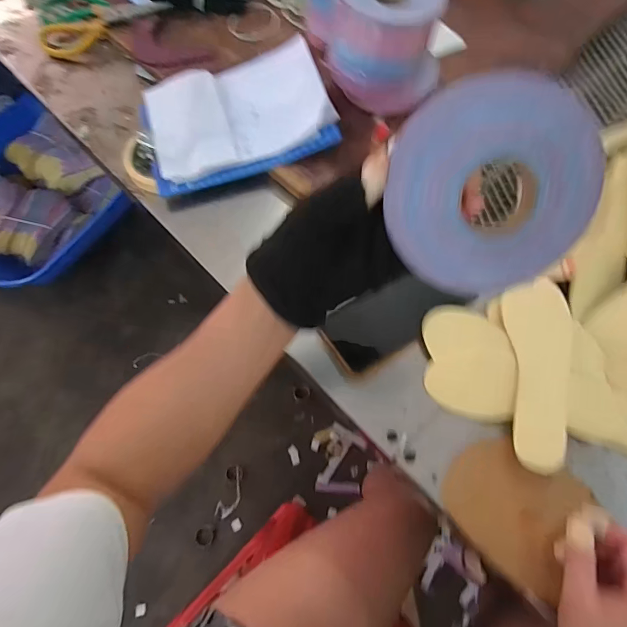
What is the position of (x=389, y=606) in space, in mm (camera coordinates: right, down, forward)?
(85, 328, 462)

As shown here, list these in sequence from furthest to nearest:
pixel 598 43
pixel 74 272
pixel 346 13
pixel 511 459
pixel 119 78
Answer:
pixel 74 272 → pixel 598 43 → pixel 119 78 → pixel 346 13 → pixel 511 459

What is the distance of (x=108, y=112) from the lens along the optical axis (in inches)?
21.74

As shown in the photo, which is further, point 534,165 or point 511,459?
point 511,459

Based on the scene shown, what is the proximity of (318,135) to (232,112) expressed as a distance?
0.111 metres

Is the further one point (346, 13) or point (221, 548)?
point (221, 548)

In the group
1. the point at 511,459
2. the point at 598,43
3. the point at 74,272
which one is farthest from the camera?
the point at 74,272

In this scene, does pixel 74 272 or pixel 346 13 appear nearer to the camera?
pixel 346 13

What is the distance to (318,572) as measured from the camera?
44.7 cm

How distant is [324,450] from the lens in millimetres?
1064

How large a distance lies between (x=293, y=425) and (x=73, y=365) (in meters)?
0.641

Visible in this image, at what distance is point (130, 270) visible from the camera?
1.247 meters

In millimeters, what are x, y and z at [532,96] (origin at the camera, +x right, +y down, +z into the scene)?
(106, -106, 201)

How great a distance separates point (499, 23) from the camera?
24.30 inches

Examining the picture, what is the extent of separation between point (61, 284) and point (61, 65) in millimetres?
735

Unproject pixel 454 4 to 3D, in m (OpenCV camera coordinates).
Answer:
(0.217, -0.476, 0.635)

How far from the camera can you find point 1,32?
0.613m

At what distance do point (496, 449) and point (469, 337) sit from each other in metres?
0.106

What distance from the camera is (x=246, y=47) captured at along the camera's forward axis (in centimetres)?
58.5

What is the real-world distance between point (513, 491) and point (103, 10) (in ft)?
2.536

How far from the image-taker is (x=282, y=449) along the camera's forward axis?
106.4 centimetres

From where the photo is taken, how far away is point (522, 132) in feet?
0.676

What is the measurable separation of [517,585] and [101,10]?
32.69 inches
